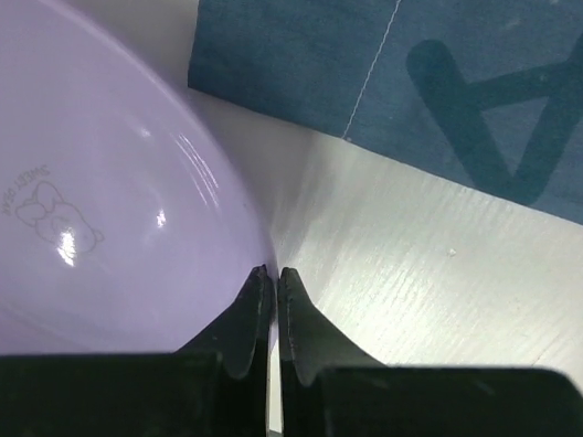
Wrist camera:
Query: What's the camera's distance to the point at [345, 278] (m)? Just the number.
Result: 0.169
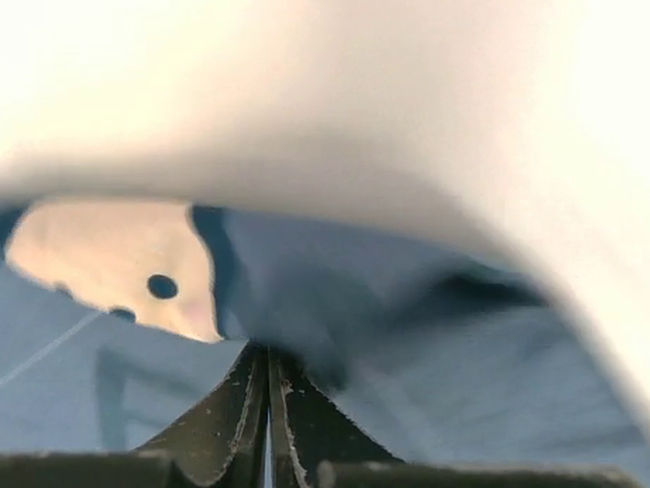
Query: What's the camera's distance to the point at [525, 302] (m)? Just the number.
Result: 0.123
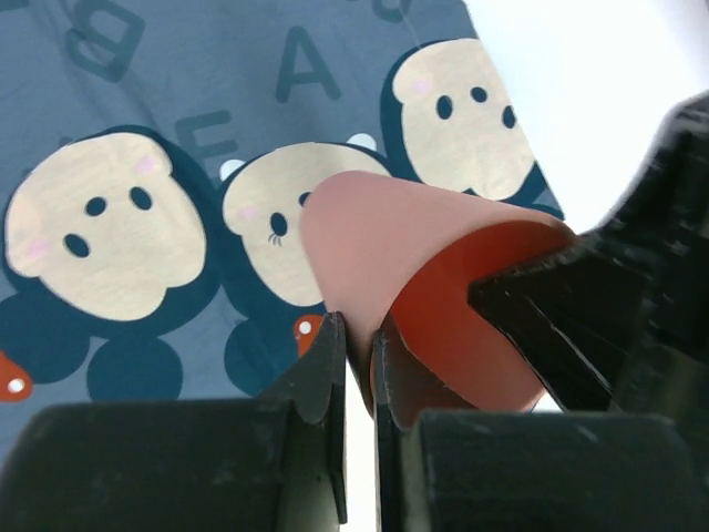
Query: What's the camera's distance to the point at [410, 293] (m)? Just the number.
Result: 0.200
